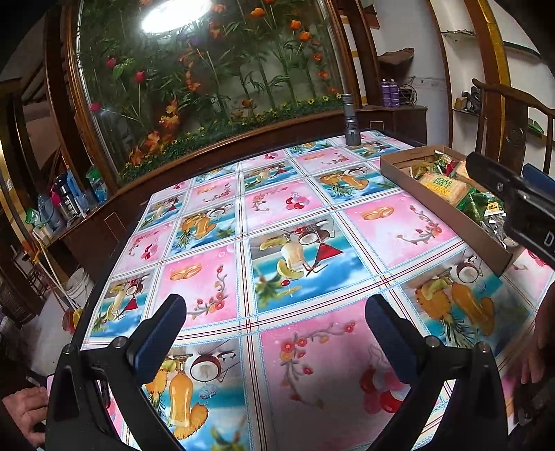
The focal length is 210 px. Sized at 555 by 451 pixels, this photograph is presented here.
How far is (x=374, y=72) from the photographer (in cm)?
113.3

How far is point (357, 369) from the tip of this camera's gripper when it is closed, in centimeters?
10.0

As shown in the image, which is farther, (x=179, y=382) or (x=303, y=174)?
(x=303, y=174)

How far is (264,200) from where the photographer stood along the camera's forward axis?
397 millimetres

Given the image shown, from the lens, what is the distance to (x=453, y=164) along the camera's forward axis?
0.287 m

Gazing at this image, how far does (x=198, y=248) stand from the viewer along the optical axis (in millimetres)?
326

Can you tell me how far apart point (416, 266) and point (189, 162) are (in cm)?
129.3

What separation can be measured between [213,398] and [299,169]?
46.5 cm

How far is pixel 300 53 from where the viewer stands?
1056mm

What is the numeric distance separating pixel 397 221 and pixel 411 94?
1.701 meters

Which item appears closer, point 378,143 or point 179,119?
point 378,143

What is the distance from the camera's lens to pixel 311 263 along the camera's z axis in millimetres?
246

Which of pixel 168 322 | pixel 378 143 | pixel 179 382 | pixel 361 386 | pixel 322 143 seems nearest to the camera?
pixel 168 322

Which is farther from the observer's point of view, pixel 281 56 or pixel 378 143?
pixel 281 56

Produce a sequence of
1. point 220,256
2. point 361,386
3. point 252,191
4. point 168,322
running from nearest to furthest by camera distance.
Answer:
point 168,322 < point 361,386 < point 220,256 < point 252,191

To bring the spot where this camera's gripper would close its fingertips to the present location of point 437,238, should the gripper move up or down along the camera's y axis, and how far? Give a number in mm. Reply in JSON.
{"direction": "up", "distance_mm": 29}

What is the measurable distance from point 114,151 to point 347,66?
1711 mm

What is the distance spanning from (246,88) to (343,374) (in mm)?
1456

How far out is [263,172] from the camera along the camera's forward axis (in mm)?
525

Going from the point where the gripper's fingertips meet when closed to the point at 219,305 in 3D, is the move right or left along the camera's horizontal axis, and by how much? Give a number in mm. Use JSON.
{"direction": "left", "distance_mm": 64}

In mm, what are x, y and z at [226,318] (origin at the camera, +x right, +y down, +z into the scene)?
(-53, 91, 211)

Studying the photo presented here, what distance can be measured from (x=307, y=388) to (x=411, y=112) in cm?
176.8

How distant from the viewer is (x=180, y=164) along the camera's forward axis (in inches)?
46.31

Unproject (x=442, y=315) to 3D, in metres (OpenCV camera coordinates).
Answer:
(0.156, 0.076, 0.144)

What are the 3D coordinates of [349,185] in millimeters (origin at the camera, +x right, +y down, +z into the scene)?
(134, -87, 367)

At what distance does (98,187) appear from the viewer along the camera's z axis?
1033mm

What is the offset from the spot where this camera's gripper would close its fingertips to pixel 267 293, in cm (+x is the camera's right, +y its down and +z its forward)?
(-0.9, 3.0, 9.7)
